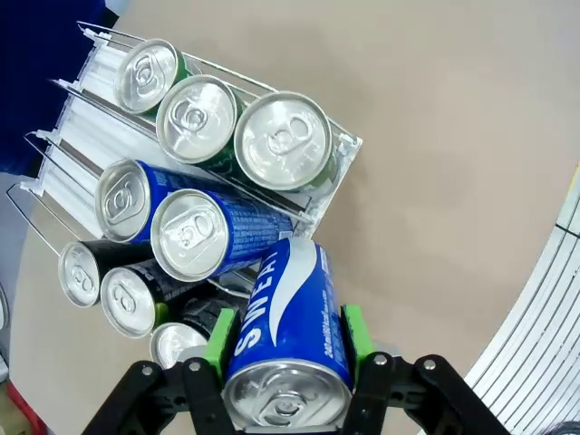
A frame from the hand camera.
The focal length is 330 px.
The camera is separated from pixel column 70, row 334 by 375 mm.
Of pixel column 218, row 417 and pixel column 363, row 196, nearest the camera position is pixel column 218, row 417.
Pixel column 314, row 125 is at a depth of 165 mm.
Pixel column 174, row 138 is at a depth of 179 mm.
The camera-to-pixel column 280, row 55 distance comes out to 308 mm.
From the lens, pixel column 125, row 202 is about 174 mm away.
